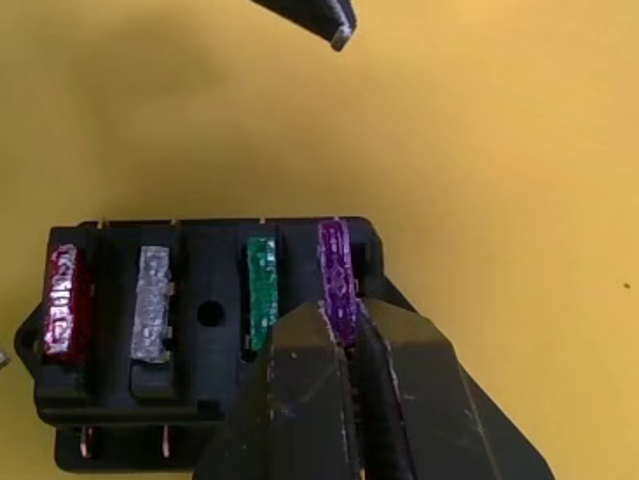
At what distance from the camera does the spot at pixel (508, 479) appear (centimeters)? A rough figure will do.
6 centimeters

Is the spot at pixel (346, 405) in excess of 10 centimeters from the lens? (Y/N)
N

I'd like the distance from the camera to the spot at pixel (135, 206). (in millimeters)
151 millimeters

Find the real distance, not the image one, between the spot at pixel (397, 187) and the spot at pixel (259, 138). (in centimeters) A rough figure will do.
3 centimeters

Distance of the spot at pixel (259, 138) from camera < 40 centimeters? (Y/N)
Y

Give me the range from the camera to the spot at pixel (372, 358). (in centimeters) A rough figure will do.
8 centimeters

